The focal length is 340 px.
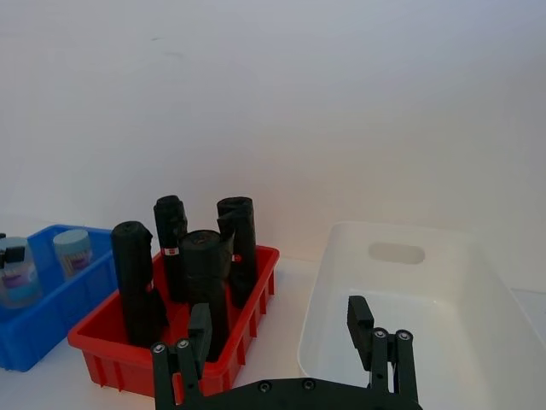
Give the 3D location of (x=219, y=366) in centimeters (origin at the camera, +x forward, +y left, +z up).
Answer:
(31.4, 4.9, -15.1)

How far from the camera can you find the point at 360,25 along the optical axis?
0.455 metres

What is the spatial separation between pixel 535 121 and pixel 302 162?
0.321 metres

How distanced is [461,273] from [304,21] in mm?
412

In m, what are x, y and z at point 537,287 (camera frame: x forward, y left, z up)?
(0.519, -0.414, -0.128)

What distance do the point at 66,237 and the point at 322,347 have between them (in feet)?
1.372

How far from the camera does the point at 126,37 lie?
55.5 centimetres

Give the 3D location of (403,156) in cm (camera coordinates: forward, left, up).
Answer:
(50.2, -19.9, 7.3)

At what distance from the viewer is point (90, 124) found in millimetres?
636

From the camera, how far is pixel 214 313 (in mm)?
365

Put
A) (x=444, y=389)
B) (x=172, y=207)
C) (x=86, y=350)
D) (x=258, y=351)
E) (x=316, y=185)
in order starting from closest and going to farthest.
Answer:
(x=86, y=350), (x=444, y=389), (x=258, y=351), (x=172, y=207), (x=316, y=185)

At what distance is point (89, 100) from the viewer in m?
0.618

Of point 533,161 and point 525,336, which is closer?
point 525,336

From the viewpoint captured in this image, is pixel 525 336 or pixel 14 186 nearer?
pixel 525 336

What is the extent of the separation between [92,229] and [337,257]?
421 mm

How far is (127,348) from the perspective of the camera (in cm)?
33.4

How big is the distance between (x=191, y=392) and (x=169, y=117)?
0.537 metres

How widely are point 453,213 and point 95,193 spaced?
0.673 metres

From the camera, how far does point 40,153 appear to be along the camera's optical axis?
69.9 cm

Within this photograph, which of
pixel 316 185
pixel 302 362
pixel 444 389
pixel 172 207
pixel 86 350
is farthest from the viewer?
pixel 316 185

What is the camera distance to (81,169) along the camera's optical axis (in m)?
0.685

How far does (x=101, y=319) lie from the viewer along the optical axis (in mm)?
385

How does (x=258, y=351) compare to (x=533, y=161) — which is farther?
(x=533, y=161)
